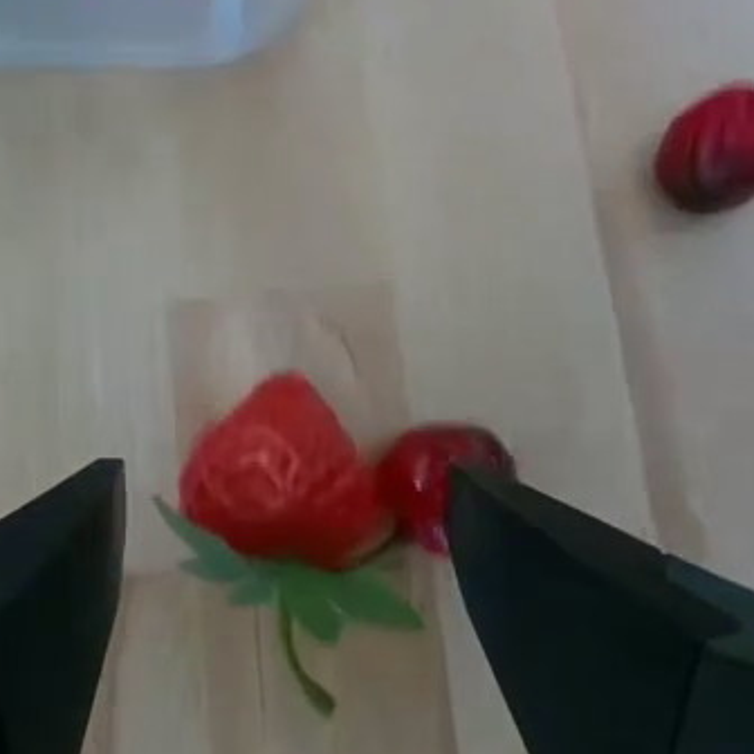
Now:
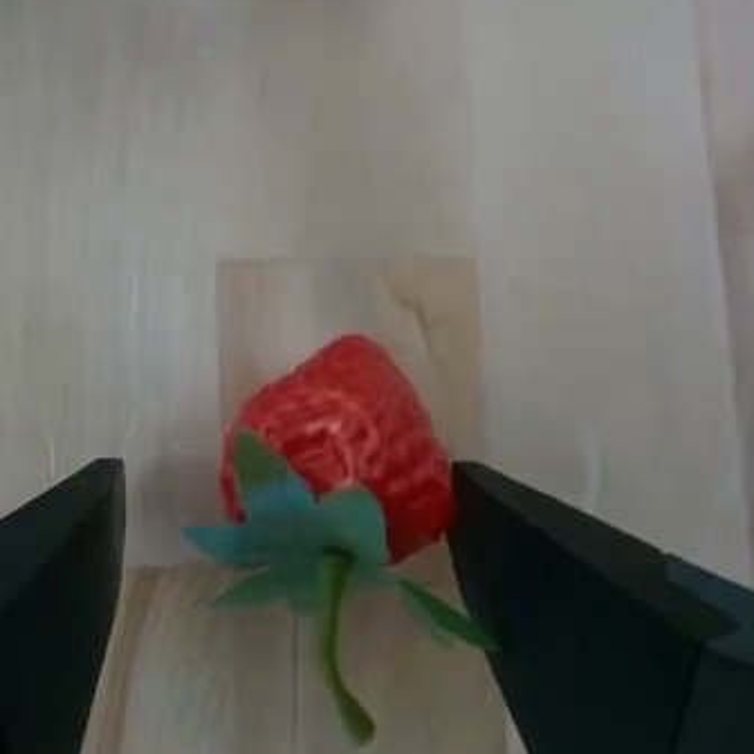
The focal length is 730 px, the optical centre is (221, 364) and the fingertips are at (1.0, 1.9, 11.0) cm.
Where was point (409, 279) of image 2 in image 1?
[333, 307]
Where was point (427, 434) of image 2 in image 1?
[346, 450]
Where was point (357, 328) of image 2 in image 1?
[287, 358]
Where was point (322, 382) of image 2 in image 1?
[253, 419]
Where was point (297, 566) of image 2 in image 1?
[251, 578]
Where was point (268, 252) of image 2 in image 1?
[208, 293]
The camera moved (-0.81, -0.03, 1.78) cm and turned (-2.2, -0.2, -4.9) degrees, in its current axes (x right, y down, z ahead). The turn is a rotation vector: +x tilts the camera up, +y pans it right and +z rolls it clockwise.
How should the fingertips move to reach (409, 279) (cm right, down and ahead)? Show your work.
Same point in image 1: (333, 307)
Lens distortion: small
With the camera's turn undone = (333, 307) rotated by (2.2, 0.2, 4.9) degrees = (342, 289)
Shift in x = 342 − 409 = -67 px
Pixels from centre = 342 − 221 = 121 px
Depth = (focal length × move right − pixels from centre × move ahead) ÷ shift = (730 × (-0.81) − 121 × 1.78) ÷ (-67) = (-591.3 − 215.38) ÷ (-67) = -806.68 ÷ (-67) = 12.0 cm
Right of the camera = (x − centre x) × depth ÷ focal length = (409 − 221) × 12.0 ÷ 730 = 3.1 cm
Down from the camera = (y − centre y) × depth ÷ focal length = (279 − 364) × 12.0 ÷ 730 = -1.4 cm
From the fingertips = (right, down, depth) − fingertips = (3.1, -1.4, 12.0) − (1.0, 1.9, 11.0) = (2.1, -3.3, 1.0) cm
Would closing now pinch that exact spot? no
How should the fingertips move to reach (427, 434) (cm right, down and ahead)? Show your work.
Same point in image 1: (346, 450)
Lens distortion: small
With the camera's turn undone = (346, 450) rotated by (2.2, 0.2, 4.9) degrees = (342, 432)
Shift in x = 342 − 427 = -85 px
Pixels from centre = 342 − 221 = 121 px
Depth = (focal length × move right − pixels from centre × move ahead) ÷ shift = (730 × (-0.81) − 121 × 1.78) ÷ (-85) = (-591.3 − 215.38) ÷ (-85) = -806.68 ÷ (-85) = 9.5 cm
Right of the camera = (x − centre x) × depth ÷ focal length = (427 − 221) × 9.5 ÷ 730 = 2.7 cm
Down from the camera = (y − centre y) × depth ÷ focal length = (434 − 364) × 9.5 ÷ 730 = 0.9 cm
From the fingertips = (right, down, depth) − fingertips = (2.7, 0.9, 9.5) − (1.0, 1.9, 11.0) = (1.7, -1.0, -1.5) cm
Would closing now pinch that exact spot? maybe
